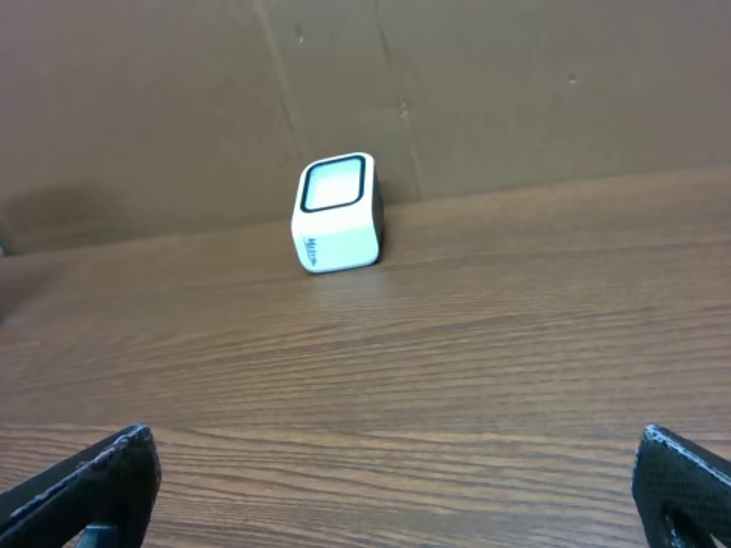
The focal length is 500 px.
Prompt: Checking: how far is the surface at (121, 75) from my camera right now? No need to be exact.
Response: 68 cm

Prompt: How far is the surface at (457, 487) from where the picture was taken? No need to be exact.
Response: 28 cm

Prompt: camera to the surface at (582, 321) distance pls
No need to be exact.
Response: 37 cm

